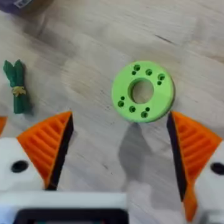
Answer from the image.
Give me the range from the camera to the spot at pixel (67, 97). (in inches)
15.1 in.
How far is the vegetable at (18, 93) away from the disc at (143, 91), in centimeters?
21.5 cm.
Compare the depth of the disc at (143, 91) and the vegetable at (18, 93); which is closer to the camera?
The disc.
